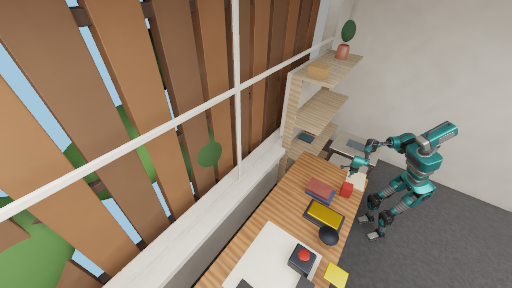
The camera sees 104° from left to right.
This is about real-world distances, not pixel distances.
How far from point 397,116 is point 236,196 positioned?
248.1 cm

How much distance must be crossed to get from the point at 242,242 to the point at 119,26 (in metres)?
1.39

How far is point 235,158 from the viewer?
2.16m

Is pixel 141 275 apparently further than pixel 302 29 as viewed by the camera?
No

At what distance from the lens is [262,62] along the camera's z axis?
1.82 metres

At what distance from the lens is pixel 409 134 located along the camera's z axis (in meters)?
1.67

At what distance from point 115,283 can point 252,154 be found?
1.36 metres

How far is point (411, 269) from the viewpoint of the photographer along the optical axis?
6.627ft

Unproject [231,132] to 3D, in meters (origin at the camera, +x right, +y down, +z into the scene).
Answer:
(-0.237, -0.111, 1.963)

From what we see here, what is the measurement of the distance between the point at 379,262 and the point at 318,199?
110.2cm

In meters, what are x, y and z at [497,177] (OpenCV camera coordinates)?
(2.920, 0.405, 2.458)

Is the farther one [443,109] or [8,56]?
[443,109]

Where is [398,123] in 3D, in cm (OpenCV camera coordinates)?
(195.6, -28.1, 279.0)

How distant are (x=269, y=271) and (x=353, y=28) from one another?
7.253 feet

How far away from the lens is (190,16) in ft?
3.57

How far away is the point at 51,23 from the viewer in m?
0.69

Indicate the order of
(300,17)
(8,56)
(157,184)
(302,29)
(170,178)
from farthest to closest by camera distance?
(302,29), (300,17), (157,184), (170,178), (8,56)

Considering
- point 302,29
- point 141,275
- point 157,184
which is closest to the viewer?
point 141,275

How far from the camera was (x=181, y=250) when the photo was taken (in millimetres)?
1323

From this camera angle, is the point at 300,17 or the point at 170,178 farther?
the point at 300,17

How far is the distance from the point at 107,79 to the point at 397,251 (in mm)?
2896

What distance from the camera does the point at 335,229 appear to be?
1469 millimetres

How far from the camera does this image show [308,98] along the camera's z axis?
2.46m
